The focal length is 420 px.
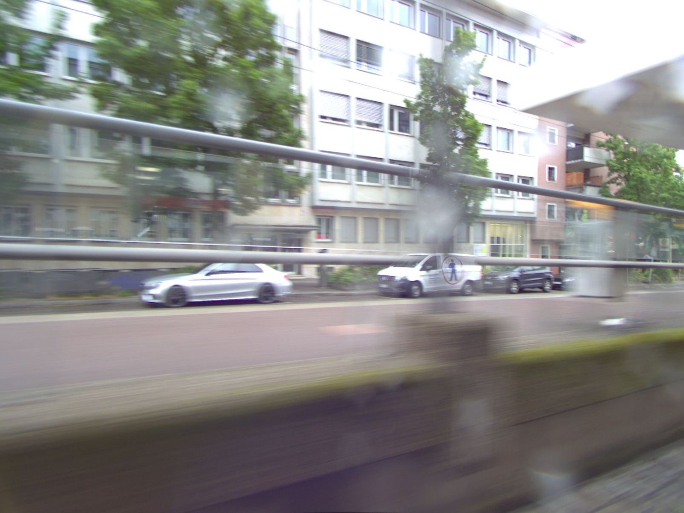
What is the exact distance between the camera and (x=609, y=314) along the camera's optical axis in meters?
3.37

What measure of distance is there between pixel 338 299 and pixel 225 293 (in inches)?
391

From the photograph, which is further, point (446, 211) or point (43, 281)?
point (43, 281)

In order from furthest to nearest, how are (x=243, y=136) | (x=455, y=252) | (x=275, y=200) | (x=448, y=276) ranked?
(x=275, y=200) → (x=455, y=252) → (x=448, y=276) → (x=243, y=136)

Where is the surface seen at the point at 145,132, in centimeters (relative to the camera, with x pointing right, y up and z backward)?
(-69, 42, -150)

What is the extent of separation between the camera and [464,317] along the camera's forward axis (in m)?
3.24

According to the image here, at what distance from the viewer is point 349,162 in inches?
74.3

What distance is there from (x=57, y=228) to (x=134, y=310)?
2.07 meters

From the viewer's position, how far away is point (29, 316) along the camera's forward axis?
9.57 ft

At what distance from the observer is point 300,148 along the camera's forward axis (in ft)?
5.75

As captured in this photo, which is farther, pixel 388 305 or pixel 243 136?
pixel 388 305

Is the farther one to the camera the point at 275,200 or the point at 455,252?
the point at 275,200

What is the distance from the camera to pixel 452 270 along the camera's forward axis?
7.04 feet

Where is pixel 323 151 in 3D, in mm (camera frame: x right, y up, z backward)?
(-78, 434, -1813)

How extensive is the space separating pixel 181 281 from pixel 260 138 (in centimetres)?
1188

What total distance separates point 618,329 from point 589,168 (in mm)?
37455

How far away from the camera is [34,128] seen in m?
1.36

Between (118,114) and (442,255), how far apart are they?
151 centimetres

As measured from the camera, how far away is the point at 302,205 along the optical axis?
22.5 m

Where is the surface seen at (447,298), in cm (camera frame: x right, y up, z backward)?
(55, -21, -218)

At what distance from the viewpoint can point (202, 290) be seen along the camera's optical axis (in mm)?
12981

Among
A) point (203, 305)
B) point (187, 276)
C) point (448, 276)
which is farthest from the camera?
point (187, 276)

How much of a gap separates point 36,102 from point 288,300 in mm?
2842
